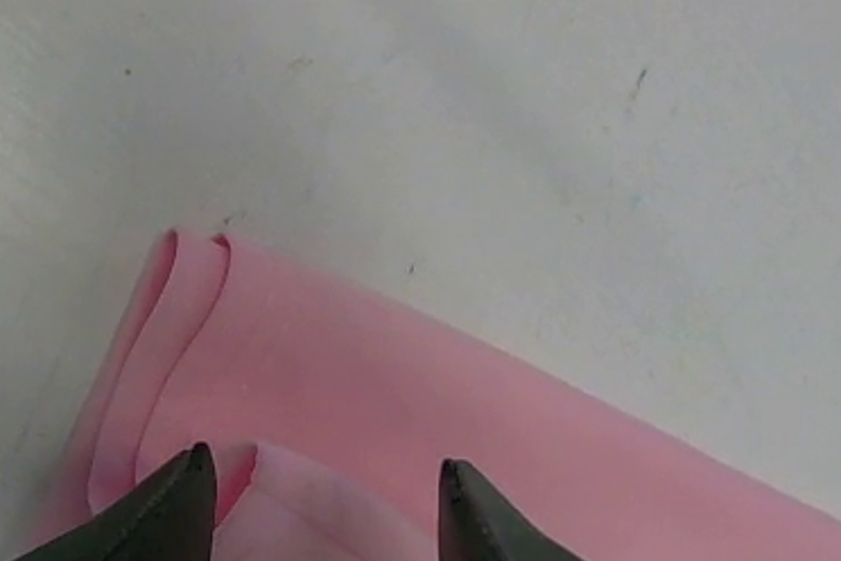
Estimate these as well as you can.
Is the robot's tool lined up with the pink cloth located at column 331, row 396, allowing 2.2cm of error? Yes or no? No.
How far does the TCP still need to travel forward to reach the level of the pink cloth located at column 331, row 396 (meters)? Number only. 0.052
